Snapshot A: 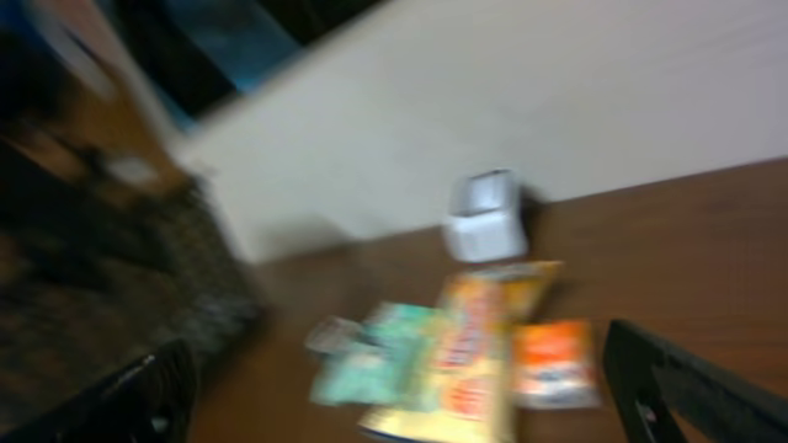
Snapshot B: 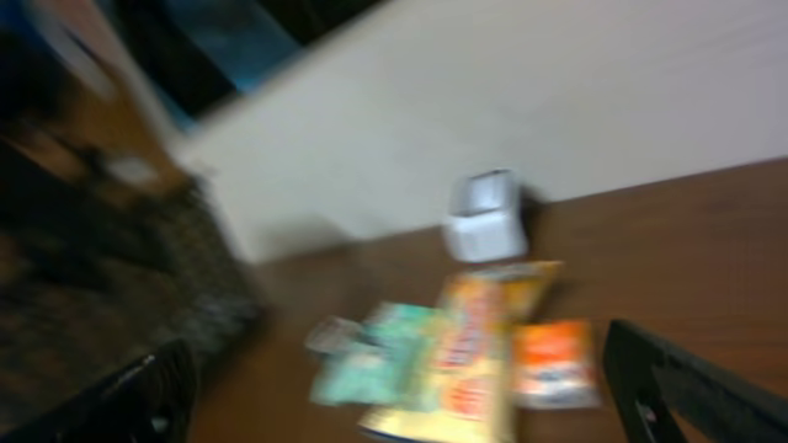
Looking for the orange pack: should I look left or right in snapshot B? right
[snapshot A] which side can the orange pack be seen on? right
